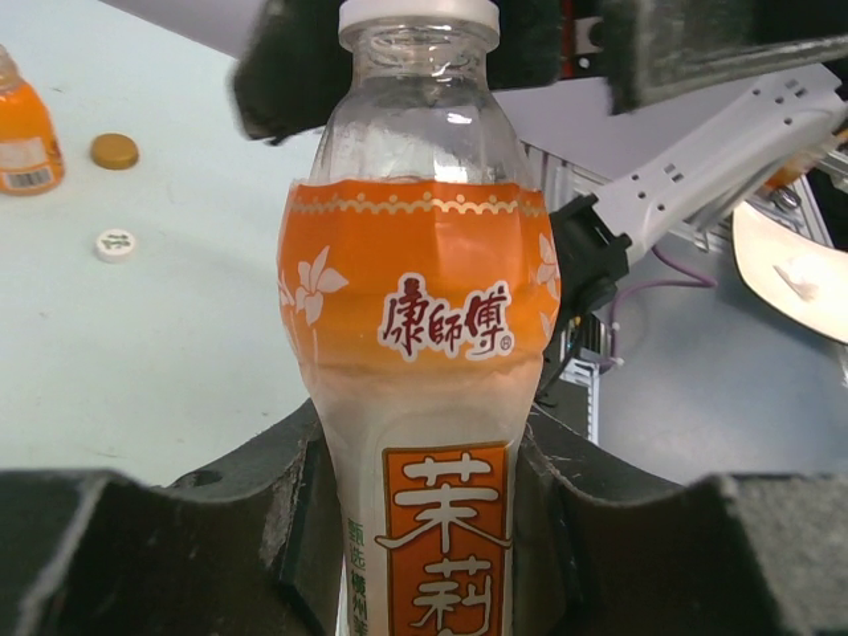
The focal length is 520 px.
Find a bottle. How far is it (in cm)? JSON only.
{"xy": [416, 261], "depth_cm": 8.5}
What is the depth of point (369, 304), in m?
0.086
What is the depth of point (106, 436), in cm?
36.8
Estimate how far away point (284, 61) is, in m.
0.115
